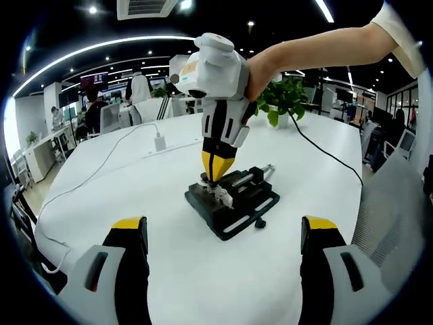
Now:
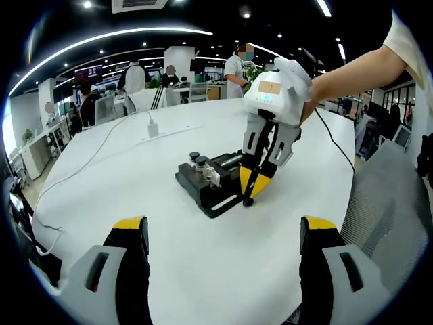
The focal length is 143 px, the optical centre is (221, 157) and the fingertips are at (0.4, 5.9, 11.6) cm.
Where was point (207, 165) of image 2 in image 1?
[219, 187]
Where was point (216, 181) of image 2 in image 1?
[228, 203]
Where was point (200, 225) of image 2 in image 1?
[211, 247]
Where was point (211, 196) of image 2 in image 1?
[223, 219]
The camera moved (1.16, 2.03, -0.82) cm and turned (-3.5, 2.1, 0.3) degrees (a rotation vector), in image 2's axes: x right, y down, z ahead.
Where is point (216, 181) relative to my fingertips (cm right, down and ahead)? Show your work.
Same point in image 1: (228, 203)
Lens distortion: too large to triangulate
Depth ≈ 22.9 cm
Right of the camera = (x - centre x) * depth / focal length = (216 - 221) * 22.9 / 143 = -0.8 cm
Down from the camera = (y - centre y) * depth / focal length = (181 - 157) * 22.9 / 143 = 3.8 cm
Offset = (right, down, depth) - fingertips = (-0.8, 3.8, 22.9) - (0.4, 5.9, 11.6) = (-1.2, -2.1, 11.3) cm
Between the fingers? no
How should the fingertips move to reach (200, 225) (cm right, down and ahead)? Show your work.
Same point in image 1: (211, 247)
Lens distortion: too large to triangulate
Depth ≈ 19.5 cm
Right of the camera ≈ -3.1 cm
Down from the camera ≈ 10.1 cm
Offset = (right, down, depth) - fingertips = (-3.1, 10.1, 19.5) - (0.4, 5.9, 11.6) = (-3.5, 4.2, 7.9) cm
Between the fingers? no
